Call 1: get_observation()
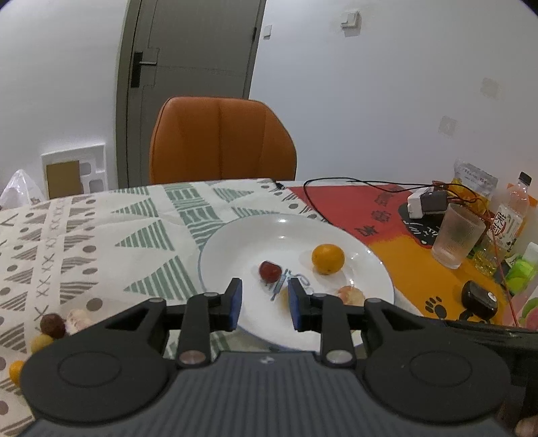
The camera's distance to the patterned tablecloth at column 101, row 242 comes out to 27.2 centimeters.
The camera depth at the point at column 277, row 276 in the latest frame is 26.1 centimeters.
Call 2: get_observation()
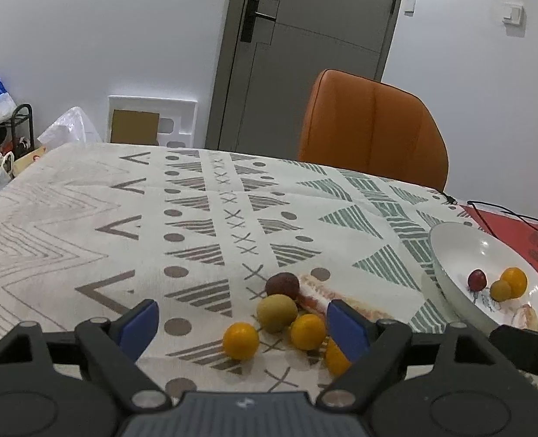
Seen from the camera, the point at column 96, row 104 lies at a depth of 142.2 centimeters.
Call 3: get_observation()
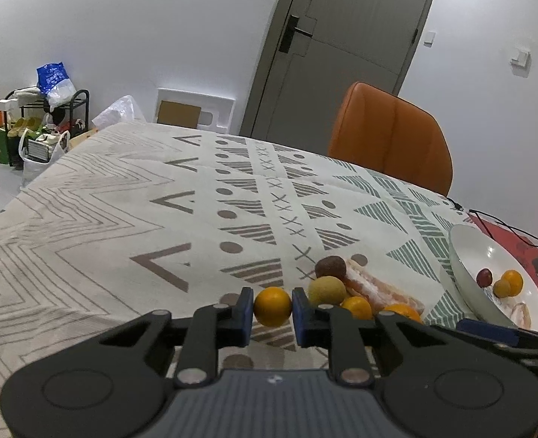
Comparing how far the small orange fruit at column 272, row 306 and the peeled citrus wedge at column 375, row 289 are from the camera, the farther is the peeled citrus wedge.
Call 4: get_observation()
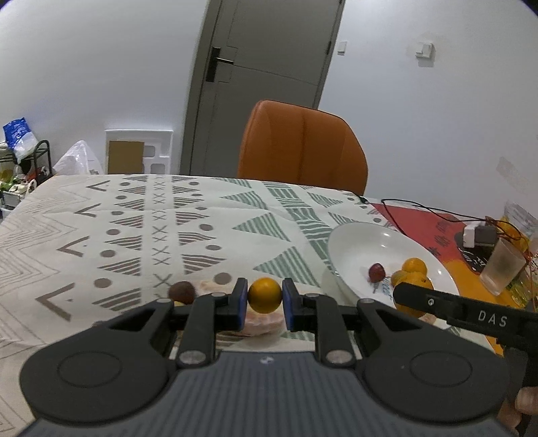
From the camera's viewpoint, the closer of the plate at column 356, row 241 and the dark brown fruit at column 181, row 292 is the dark brown fruit.
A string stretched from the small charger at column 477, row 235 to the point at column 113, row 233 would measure 75.7 centimeters.
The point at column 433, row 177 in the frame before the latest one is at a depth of 76.9 centimeters.
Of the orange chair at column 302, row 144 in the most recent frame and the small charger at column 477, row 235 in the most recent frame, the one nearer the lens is the small charger.
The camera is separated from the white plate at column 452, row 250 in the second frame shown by 34.8 centimeters.
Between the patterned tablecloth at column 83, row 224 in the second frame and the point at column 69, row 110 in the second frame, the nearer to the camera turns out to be the patterned tablecloth at column 83, row 224 in the second frame.
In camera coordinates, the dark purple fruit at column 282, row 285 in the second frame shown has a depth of 23.9 centimeters.
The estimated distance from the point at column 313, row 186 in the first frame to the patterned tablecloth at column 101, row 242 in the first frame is 45.2 centimeters.
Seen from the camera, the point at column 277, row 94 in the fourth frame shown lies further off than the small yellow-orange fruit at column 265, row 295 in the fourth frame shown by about 138.7 centimeters.
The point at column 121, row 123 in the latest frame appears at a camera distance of 130.3 centimeters.
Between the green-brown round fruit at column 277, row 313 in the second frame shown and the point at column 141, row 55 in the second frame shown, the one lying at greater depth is the point at column 141, row 55 in the second frame shown.
